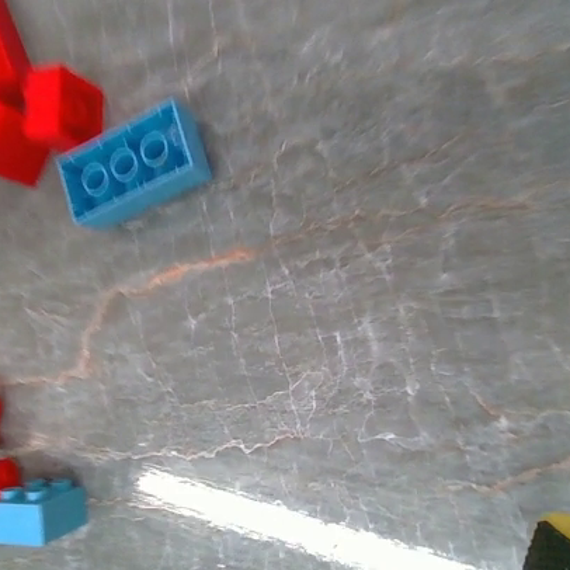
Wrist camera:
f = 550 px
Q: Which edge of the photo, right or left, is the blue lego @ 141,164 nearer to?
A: Left.
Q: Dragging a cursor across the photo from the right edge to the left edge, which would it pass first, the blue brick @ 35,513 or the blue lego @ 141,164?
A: The blue lego.
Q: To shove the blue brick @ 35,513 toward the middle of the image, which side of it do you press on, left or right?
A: Left.
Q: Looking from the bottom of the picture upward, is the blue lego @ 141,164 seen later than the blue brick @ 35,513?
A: Yes.
